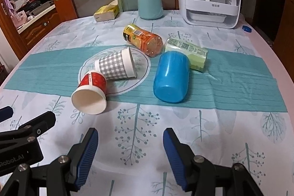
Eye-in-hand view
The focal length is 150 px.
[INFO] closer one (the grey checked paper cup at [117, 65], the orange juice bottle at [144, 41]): grey checked paper cup
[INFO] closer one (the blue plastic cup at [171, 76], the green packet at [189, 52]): blue plastic cup
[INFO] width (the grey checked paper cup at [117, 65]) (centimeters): 9.0
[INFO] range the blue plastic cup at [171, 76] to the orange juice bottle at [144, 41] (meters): 0.150
